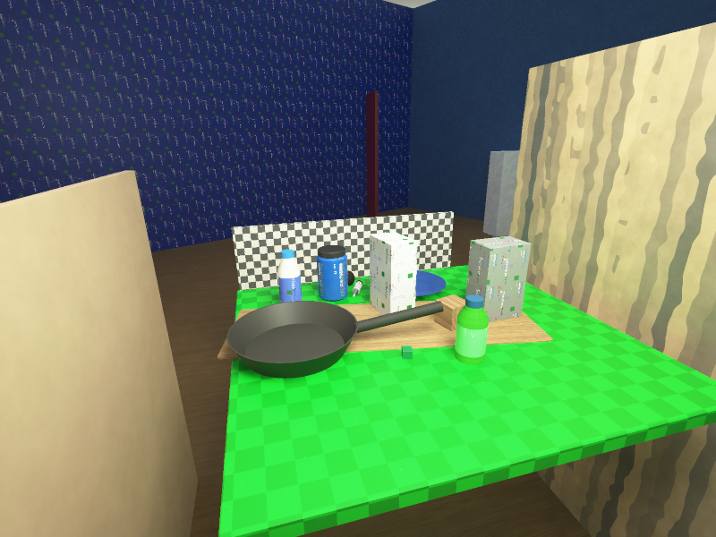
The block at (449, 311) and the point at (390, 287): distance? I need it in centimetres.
12.9
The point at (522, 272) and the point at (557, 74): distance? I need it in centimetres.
53.9
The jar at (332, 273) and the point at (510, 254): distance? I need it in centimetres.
39.5
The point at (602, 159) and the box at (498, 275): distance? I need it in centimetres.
37.2
